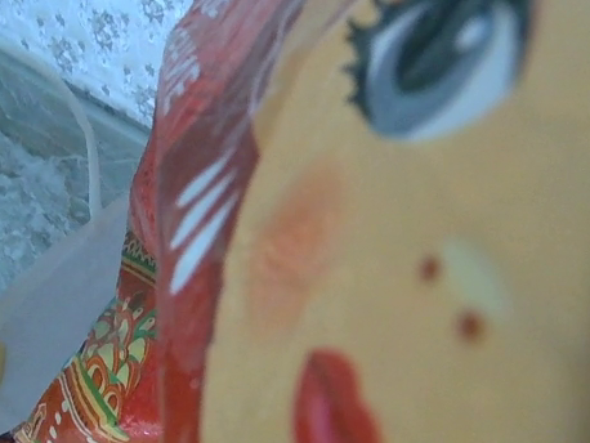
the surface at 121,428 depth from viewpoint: 0.13 meters
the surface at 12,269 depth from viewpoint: 0.46 meters
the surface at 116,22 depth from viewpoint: 0.52 meters
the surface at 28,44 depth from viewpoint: 0.60 meters
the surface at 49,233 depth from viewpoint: 0.49 meters
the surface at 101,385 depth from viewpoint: 0.14 meters
